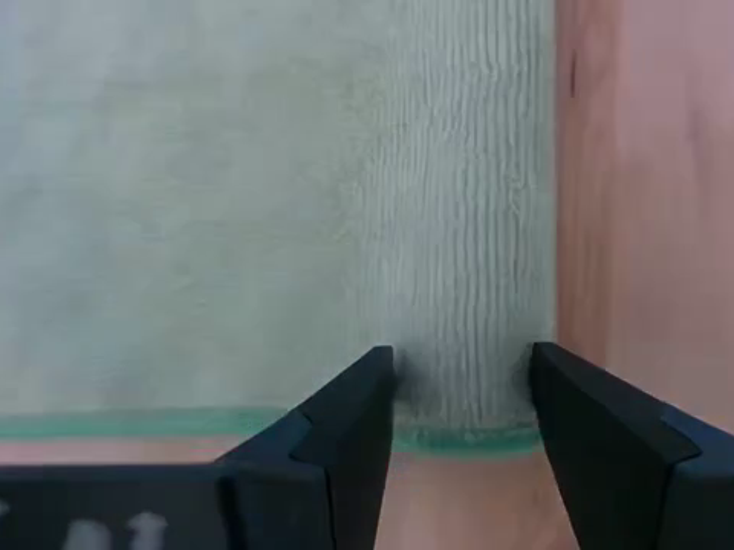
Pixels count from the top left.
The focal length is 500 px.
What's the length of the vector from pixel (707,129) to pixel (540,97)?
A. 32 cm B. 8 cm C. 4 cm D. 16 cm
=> C
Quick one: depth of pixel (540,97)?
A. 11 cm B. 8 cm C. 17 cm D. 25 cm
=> A
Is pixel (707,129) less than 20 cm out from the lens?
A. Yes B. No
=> A
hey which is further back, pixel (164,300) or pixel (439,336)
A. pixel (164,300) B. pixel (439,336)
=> A
